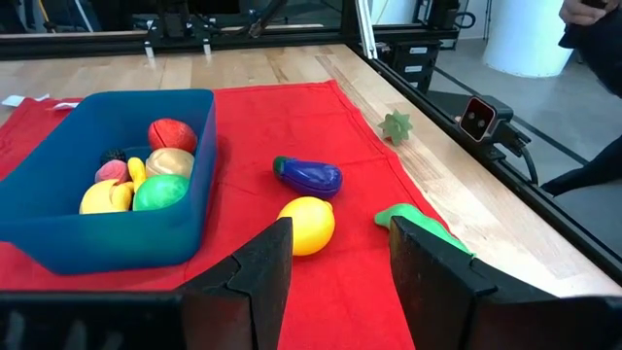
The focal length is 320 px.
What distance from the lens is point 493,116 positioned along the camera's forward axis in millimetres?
353

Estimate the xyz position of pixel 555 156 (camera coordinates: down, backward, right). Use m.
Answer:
(-0.137, -1.899, 1.471)

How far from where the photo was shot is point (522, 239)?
264 millimetres

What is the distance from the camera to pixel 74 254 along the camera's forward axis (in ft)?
0.69

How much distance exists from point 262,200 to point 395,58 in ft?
1.96

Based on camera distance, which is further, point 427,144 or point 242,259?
point 427,144

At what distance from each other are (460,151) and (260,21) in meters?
0.48

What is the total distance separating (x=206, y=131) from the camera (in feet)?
0.91

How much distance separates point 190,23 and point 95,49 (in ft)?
0.61

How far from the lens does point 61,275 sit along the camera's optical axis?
229mm

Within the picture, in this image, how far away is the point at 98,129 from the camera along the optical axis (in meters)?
0.32

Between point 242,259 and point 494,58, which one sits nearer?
point 242,259

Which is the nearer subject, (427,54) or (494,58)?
(427,54)

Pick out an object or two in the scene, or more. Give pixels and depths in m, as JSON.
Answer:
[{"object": "yellow banana", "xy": [105, 197], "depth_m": 0.251}, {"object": "green round fruit", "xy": [159, 191], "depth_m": 0.237}]

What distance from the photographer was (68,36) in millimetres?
643

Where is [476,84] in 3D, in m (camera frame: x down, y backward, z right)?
(-0.841, -2.785, 1.449)

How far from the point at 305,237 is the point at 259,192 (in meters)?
0.09

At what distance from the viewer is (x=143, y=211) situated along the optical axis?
196mm
